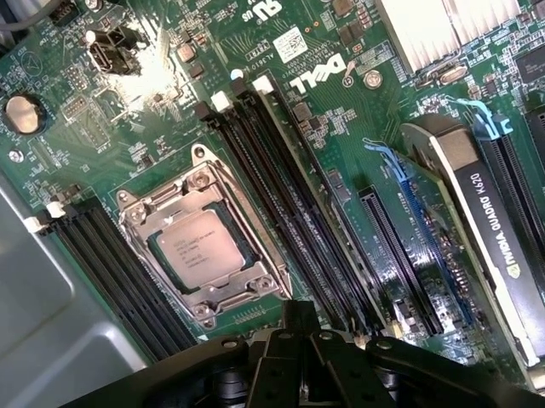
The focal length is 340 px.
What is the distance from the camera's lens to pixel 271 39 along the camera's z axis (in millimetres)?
157

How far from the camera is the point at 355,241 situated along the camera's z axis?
18.0cm

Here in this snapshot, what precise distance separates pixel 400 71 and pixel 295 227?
3.58 inches

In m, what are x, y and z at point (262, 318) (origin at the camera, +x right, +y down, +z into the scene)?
(-0.006, 0.068, 0.206)

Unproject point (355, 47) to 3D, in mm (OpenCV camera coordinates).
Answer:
(38, -74, 152)

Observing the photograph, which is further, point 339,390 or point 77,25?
point 77,25

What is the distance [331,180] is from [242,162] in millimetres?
47

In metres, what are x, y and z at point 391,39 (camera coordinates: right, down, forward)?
(0.053, -0.076, 0.149)

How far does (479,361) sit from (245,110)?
0.195 metres

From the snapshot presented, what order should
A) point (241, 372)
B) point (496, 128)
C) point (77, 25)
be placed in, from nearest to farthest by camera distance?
1. point (241, 372)
2. point (496, 128)
3. point (77, 25)

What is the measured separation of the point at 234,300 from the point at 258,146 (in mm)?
93

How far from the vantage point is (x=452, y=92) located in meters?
0.152

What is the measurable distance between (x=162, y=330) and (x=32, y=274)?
0.276 feet

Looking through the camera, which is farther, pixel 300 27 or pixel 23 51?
pixel 23 51

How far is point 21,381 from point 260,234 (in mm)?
142

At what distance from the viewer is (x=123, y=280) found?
21.1 cm

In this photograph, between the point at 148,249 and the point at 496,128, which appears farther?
the point at 148,249

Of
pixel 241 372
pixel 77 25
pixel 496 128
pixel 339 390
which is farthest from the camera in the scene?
pixel 77 25

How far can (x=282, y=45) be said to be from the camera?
15.7cm

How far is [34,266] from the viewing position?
0.652 ft

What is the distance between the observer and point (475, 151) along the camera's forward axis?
95 millimetres

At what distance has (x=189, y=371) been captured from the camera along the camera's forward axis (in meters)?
0.087

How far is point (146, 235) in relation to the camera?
0.631 feet
